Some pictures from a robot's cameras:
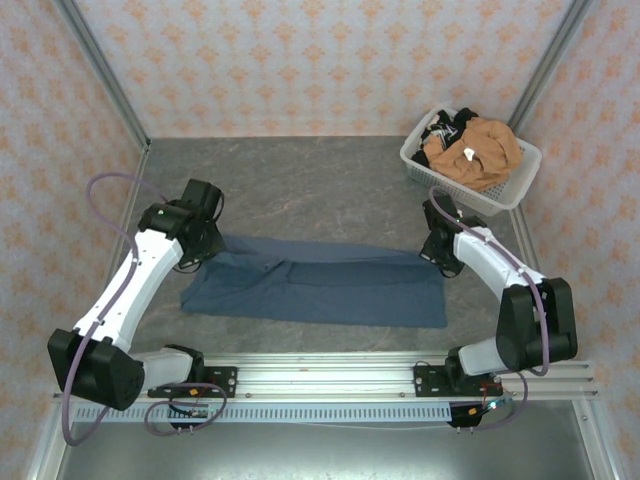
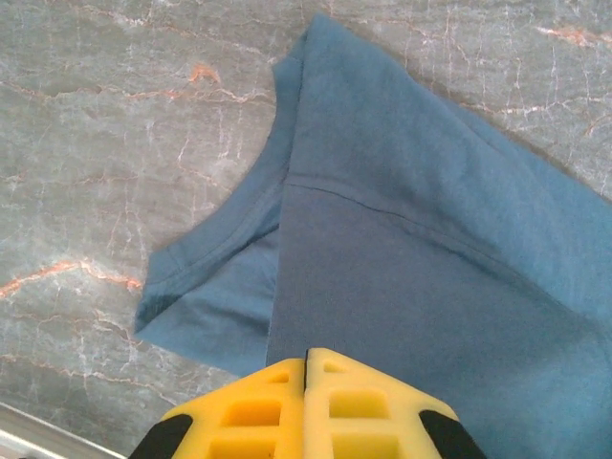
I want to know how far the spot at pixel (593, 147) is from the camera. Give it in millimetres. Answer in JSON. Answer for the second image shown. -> {"estimate_mm": 243}
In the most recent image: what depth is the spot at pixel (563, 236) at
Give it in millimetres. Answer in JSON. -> {"estimate_mm": 230}
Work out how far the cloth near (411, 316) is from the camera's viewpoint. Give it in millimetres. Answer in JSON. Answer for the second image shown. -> {"estimate_mm": 220}
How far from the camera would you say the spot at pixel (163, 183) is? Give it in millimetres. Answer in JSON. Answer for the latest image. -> {"estimate_mm": 251}
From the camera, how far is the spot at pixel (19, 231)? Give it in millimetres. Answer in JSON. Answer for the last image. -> {"estimate_mm": 256}
